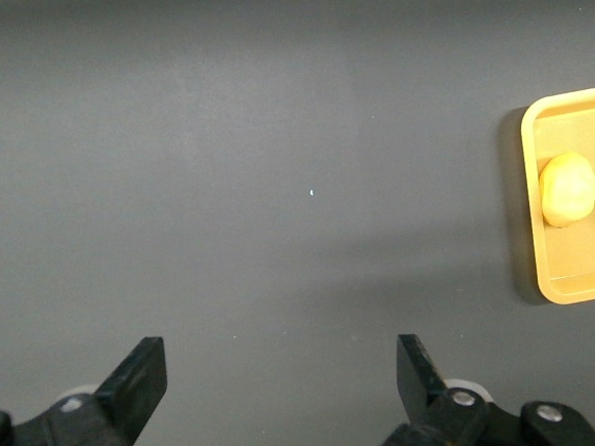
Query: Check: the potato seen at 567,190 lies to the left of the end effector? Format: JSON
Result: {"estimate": false}
